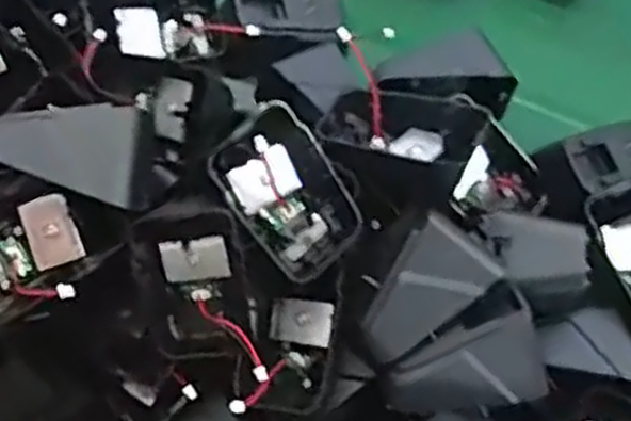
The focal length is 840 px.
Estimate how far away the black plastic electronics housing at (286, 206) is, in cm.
34.9
